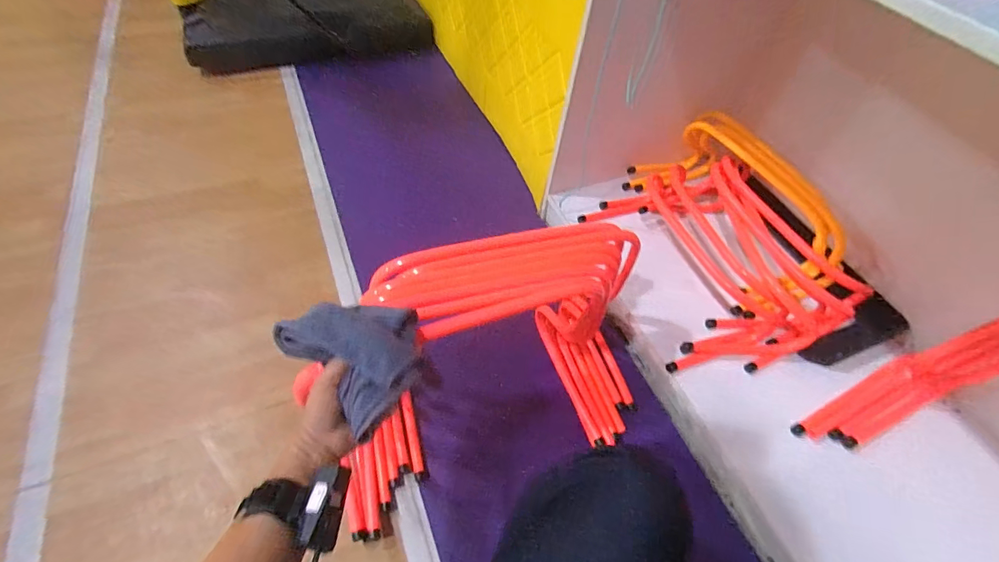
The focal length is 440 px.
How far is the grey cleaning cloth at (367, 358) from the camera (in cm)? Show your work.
Edge pixels: (277, 347), (420, 347)
Actual size ≈ 16.1 cm
Apparent size = 420 - 277 = 143 px
Depth = focal length · actual size / apparent size = 440 · 16.1 / 143 = 49.5 cm
